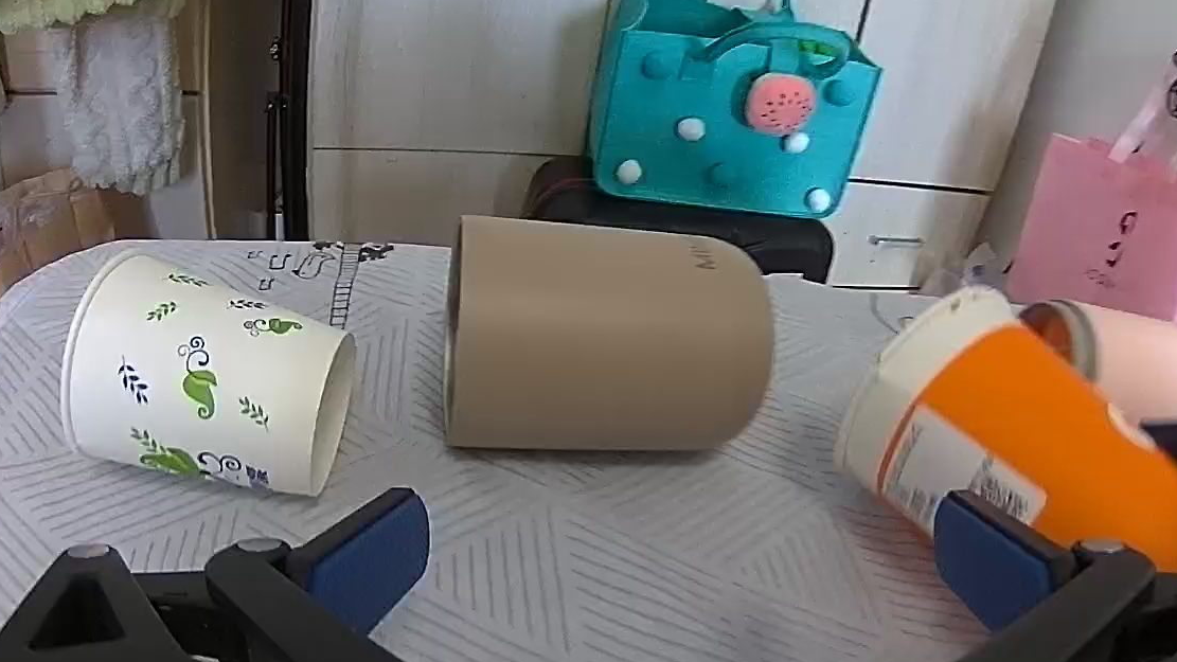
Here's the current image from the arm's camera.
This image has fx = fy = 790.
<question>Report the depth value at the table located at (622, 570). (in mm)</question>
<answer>Close to 227 mm.</answer>
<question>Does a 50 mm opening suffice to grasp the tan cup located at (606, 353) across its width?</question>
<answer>Nope</answer>
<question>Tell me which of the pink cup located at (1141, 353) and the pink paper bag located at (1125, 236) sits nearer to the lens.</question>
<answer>Looks like the pink cup.</answer>
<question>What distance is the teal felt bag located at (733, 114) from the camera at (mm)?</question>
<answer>The depth is 795 mm.</answer>
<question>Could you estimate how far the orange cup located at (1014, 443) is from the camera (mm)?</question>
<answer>Its depth is about 206 mm.</answer>
